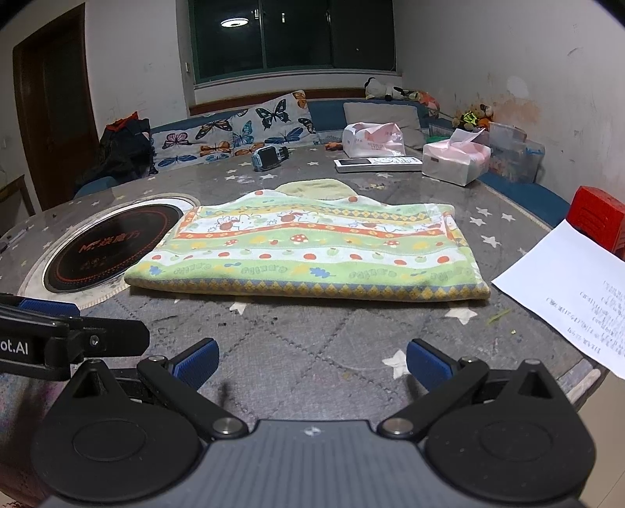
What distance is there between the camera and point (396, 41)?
7.594 ft

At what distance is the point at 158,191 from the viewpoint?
493mm

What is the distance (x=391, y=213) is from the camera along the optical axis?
29.8 cm

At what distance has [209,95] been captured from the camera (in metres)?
2.166

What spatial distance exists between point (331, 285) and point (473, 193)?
0.322 m

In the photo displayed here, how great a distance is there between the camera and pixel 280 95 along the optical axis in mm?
2177

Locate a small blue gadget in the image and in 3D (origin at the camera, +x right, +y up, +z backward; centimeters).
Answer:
(268, 156), at (-8.2, 21.0, -50.9)

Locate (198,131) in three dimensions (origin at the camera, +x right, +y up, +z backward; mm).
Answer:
(-779, 946, -1723)

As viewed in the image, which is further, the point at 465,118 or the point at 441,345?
the point at 465,118

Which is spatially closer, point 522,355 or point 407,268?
point 522,355

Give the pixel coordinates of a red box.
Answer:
[598,219]

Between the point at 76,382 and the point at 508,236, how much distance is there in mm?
383

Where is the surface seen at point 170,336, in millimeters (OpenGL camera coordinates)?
(-106, -50, -196)

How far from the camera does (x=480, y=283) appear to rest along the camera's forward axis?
19.3 cm

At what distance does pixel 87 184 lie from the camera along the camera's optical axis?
1224 mm

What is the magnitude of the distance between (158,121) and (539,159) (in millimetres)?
2628

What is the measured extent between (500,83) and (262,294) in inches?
85.03

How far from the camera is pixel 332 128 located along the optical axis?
197.2 centimetres

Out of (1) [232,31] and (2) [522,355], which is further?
(1) [232,31]

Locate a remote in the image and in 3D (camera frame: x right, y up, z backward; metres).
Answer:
[375,163], at (0.109, 0.183, -0.469)
